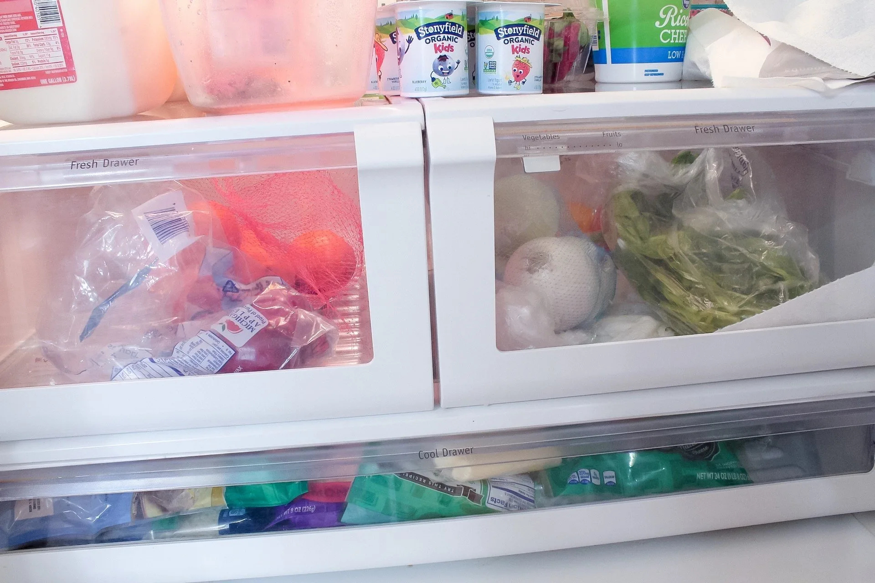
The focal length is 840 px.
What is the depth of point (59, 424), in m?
0.627
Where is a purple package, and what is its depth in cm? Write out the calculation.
Location: (306, 515)
Edge pixels: (264, 527), (343, 509)
Size in pixels = sqrt((343 - 264)^2 + (527 - 509)^2) = 81 px
Real size: about 6.7 cm
Depth = focal length * real size / size in pixels = 840 * 6.7 / 81 = 69.5 cm
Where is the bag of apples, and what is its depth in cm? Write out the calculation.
Location: (184, 291)
Edge pixels: (53, 286), (349, 280)
Size in pixels = sqrt((349 - 53)^2 + (286 - 280)^2) = 296 px
Real size: about 23.5 cm
Depth = focal length * real size / size in pixels = 840 * 23.5 / 296 = 66.7 cm
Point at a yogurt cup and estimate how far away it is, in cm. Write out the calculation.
Location: (386, 52)
Edge pixels: (384, 6), (388, 94)
Size in pixels = sqrt((388 - 384)^2 + (94 - 6)^2) = 88 px
Real size: about 8.0 cm
Depth = focal length * real size / size in pixels = 840 * 8.0 / 88 = 76.4 cm
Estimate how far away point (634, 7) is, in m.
0.696
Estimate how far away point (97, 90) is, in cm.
64.3
